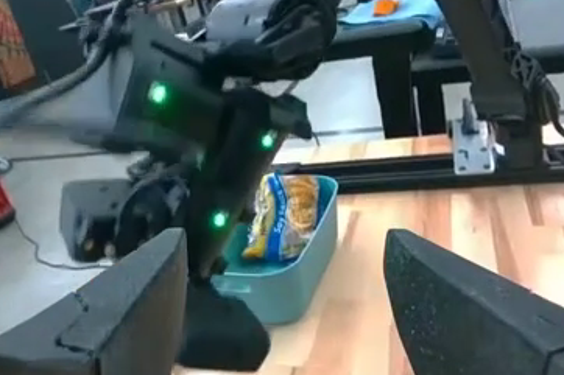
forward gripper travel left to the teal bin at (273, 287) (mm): 339
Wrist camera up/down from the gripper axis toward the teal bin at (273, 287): down
